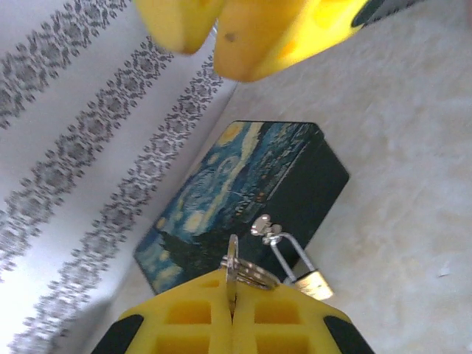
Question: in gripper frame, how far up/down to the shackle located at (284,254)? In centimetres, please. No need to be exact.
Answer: down: 13 cm

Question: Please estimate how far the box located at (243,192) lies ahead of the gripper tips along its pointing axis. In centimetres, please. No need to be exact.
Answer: 20 cm

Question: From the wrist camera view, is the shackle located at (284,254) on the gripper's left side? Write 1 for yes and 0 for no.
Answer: 0

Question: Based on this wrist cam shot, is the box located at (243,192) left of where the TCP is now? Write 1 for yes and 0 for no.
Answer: 0

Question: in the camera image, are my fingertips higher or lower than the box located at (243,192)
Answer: lower

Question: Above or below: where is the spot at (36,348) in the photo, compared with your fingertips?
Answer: below

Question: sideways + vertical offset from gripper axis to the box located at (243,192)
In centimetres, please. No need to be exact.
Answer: right: 1 cm and down: 8 cm

